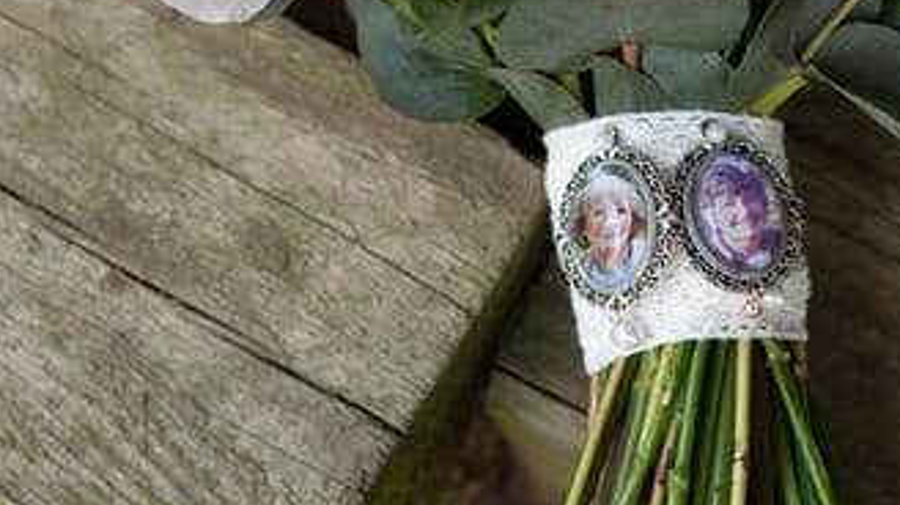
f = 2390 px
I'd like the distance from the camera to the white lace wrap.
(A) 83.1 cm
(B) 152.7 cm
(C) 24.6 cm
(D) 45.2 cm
(D) 45.2 cm
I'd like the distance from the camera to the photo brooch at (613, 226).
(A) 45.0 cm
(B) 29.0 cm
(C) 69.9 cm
(A) 45.0 cm
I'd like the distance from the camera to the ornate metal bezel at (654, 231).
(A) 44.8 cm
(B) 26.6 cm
(A) 44.8 cm
